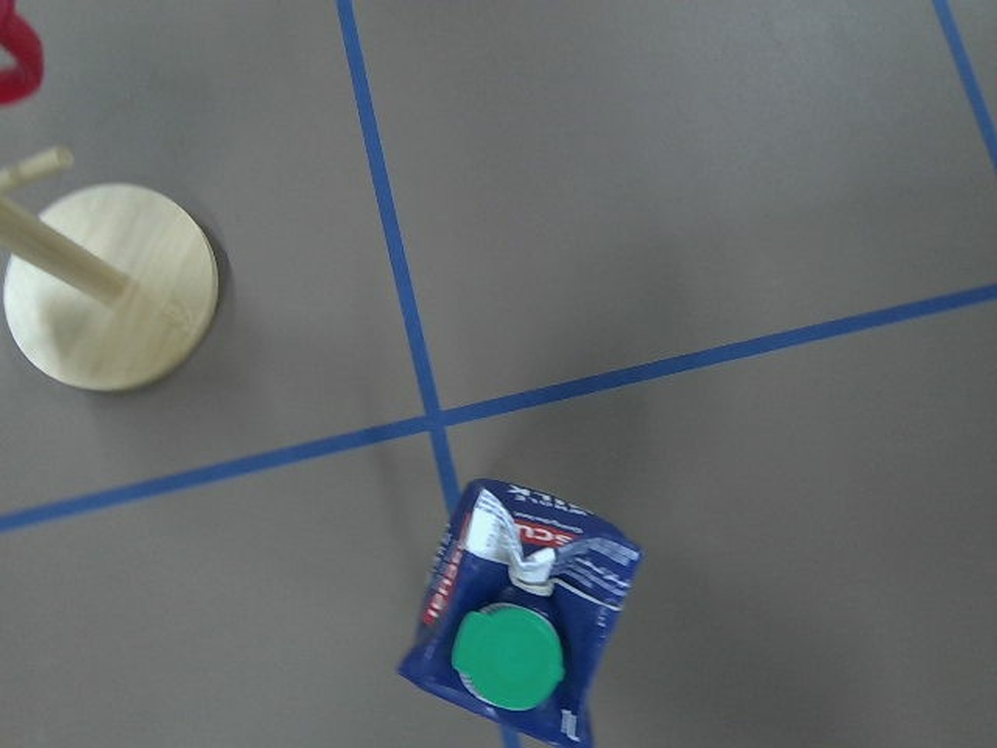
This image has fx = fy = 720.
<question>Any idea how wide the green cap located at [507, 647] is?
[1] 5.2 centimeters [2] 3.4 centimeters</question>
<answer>2</answer>
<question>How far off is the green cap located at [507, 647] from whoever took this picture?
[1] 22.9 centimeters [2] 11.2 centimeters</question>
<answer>1</answer>
